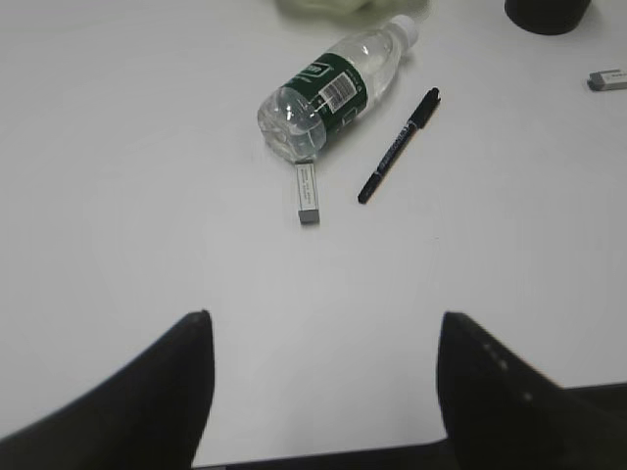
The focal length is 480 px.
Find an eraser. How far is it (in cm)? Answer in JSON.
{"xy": [306, 171], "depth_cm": 38.7}
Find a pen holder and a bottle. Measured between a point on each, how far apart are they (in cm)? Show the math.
Pen holder: pixel (543, 17), depth: about 46.4 cm
Bottle: pixel (347, 80), depth: about 37.4 cm
Difference in the image plane: about 21.1 cm
Depth difference = 46.4 - 37.4 = 9.0 cm
Straight-line distance = sqrt(difference in the image plane^2 + depth difference^2) = sqrt(21.1^2 + 9.0^2) = 22.9 cm
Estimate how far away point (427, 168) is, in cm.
39.8
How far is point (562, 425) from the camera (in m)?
0.072
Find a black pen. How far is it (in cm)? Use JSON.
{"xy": [429, 103], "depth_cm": 41.8}
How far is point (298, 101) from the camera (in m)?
0.361
